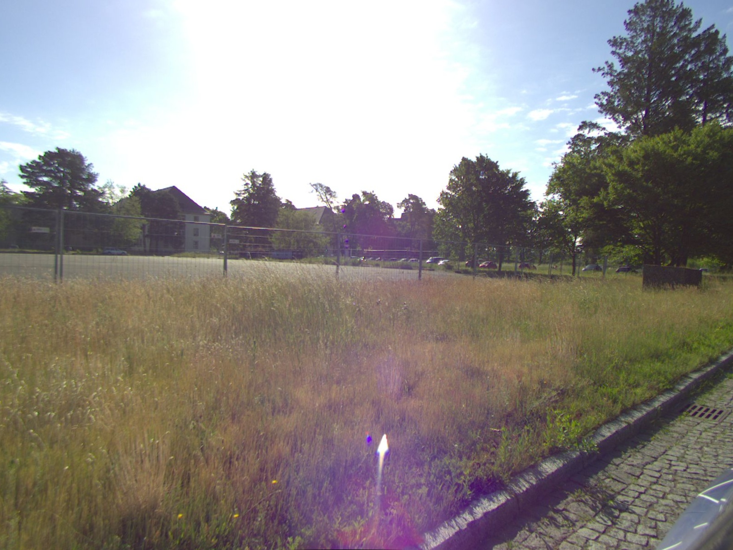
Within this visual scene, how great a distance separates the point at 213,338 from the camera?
5.30 meters

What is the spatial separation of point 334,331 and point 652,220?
3620 cm

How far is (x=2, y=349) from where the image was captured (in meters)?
3.83

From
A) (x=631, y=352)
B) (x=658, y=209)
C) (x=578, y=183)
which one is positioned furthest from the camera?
(x=578, y=183)

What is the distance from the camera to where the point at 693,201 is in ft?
121

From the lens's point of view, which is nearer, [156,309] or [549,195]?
[156,309]

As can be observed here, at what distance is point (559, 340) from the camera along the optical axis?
6.09 metres

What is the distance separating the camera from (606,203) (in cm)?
3440

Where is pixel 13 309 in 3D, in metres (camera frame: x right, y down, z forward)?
(-3.80, 0.35, 4.74)

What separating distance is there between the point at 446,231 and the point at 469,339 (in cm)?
4199

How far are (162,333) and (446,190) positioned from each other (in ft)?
145

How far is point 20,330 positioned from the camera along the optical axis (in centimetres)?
432

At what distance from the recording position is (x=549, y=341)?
6.18 m

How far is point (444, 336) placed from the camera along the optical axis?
21.0 ft

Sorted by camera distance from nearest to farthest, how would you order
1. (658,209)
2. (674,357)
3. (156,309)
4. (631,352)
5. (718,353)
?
(156,309)
(631,352)
(674,357)
(718,353)
(658,209)

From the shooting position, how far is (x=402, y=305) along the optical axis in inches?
314

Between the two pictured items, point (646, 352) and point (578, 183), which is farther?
point (578, 183)

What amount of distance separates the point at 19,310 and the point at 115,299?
3.07 feet

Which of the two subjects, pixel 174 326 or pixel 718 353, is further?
pixel 718 353

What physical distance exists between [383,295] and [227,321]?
9.94 feet

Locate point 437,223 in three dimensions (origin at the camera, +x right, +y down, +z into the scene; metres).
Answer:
(7.75, -5.44, 50.06)

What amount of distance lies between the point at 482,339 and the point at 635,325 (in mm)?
3483

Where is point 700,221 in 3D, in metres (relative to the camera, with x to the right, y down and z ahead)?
(21.38, -3.31, 30.07)
